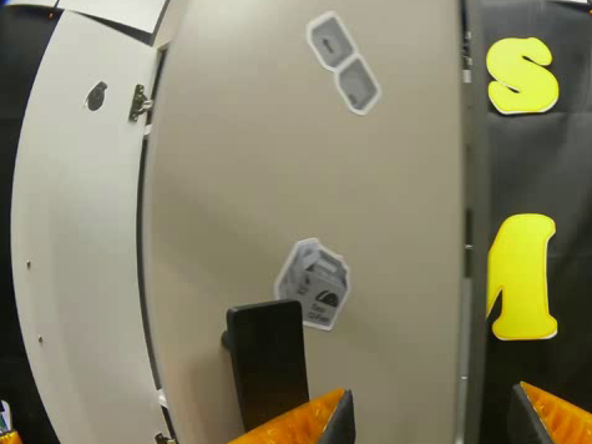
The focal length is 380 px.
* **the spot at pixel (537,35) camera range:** 71.6 centimeters.
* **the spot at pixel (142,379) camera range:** 48.5 centimeters.
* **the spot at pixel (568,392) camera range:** 62.4 centimeters.
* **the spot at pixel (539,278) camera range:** 67.9 centimeters.
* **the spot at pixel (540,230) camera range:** 68.4 centimeters.
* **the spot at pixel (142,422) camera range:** 45.7 centimeters.
